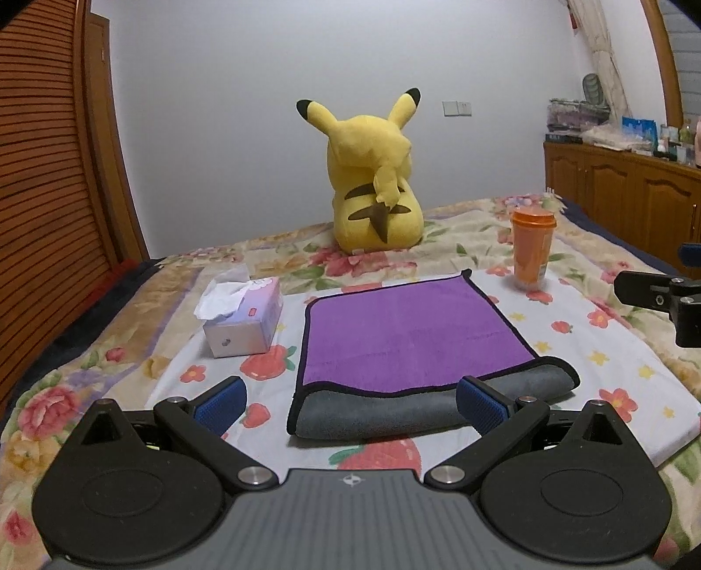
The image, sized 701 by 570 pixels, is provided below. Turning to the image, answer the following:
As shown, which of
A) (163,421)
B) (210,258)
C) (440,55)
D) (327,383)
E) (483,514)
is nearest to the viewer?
(483,514)

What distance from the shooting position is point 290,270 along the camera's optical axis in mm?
785

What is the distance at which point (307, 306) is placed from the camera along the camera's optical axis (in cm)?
54.4

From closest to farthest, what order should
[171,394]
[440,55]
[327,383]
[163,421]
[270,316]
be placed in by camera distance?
[163,421] < [327,383] < [171,394] < [270,316] < [440,55]

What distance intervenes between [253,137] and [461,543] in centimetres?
181.0

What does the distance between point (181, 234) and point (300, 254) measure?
1.226 metres

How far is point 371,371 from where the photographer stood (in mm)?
377

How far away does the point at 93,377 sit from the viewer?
397 mm

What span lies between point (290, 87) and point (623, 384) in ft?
5.821

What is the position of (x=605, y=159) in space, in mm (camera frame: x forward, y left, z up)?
(1105, -1207, 695)

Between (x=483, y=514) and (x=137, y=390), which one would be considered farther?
(x=137, y=390)

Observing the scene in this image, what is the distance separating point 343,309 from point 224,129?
4.904 ft

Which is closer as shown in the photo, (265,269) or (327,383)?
(327,383)

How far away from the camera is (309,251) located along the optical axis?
88.7 cm

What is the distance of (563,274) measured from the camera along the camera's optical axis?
557 mm

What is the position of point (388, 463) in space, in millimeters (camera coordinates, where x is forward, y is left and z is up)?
(262, -29, -140)

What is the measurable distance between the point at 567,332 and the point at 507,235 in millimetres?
488

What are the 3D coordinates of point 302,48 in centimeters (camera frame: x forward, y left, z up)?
(129.6, 27.5, 132.7)

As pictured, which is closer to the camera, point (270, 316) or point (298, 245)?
point (270, 316)

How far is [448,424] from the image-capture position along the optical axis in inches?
11.20

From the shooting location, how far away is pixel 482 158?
5.381ft

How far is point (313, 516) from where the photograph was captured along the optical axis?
0.048 m

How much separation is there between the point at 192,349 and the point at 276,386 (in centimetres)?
18.6
